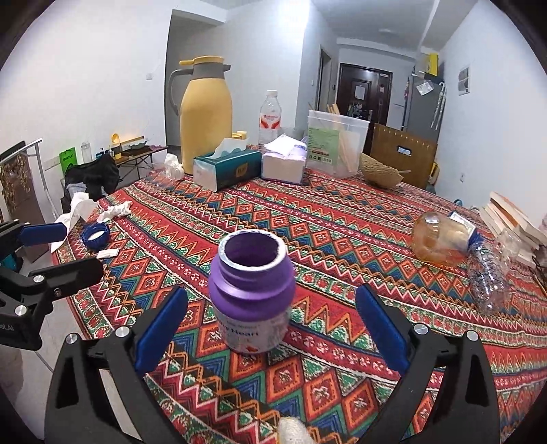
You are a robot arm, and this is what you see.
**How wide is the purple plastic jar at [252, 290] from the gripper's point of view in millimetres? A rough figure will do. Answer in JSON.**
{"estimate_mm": 57}

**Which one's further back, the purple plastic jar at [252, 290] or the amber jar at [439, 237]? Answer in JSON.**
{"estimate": "amber jar"}

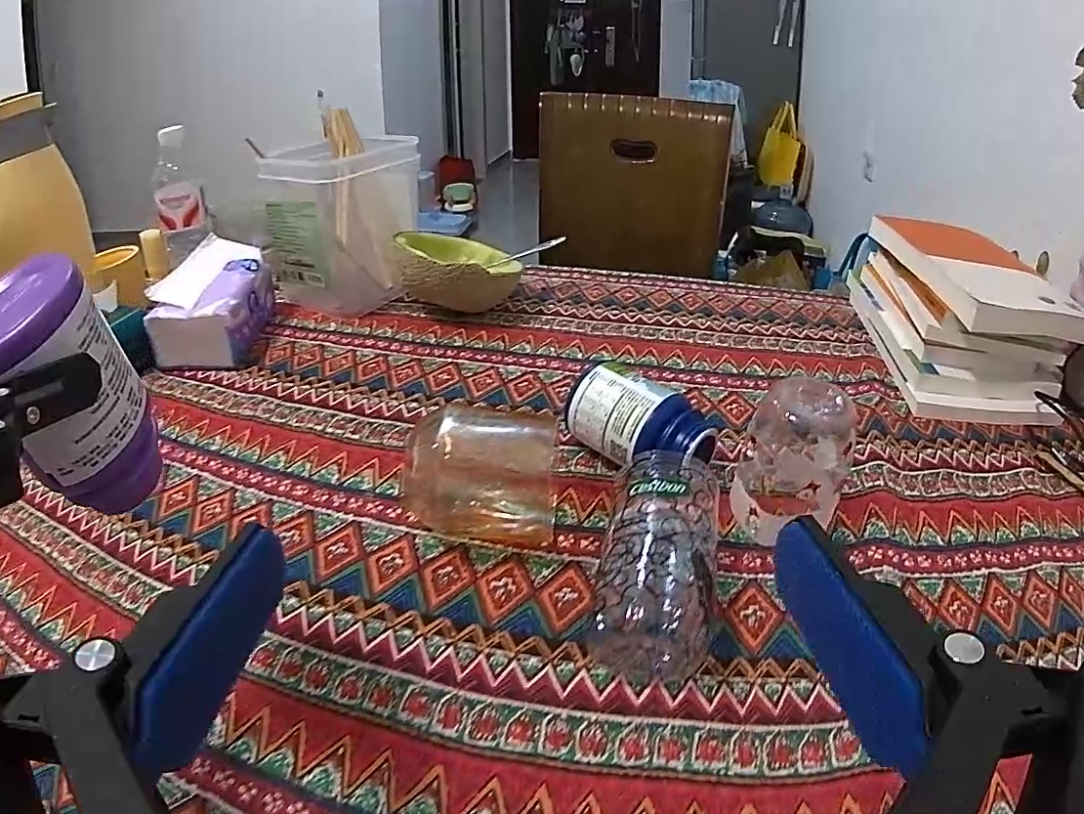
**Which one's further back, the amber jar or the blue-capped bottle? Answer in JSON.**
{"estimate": "blue-capped bottle"}

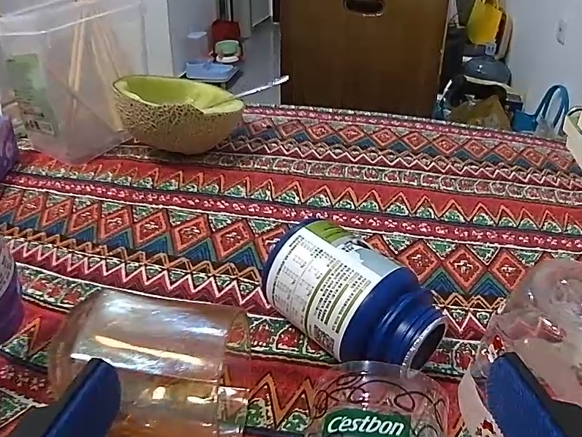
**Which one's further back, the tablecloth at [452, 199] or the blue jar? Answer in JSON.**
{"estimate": "tablecloth"}

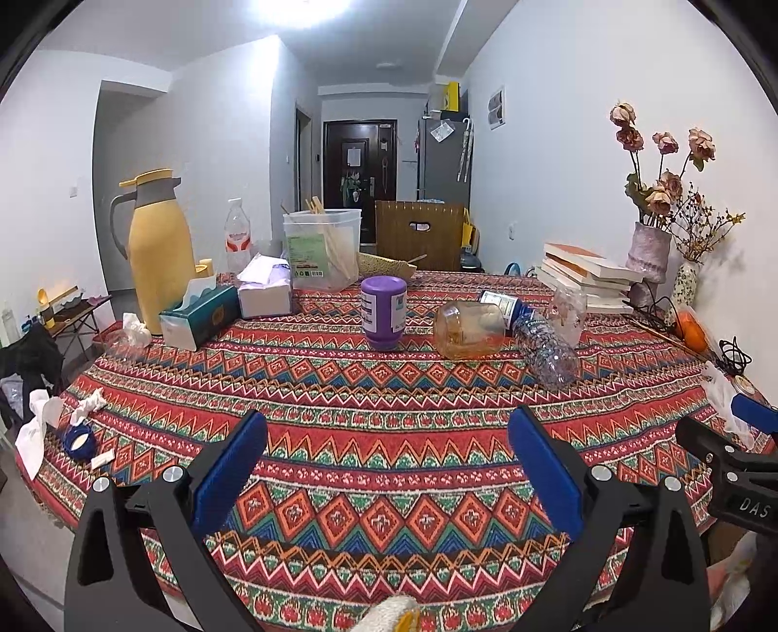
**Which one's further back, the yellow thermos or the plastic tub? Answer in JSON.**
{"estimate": "plastic tub"}

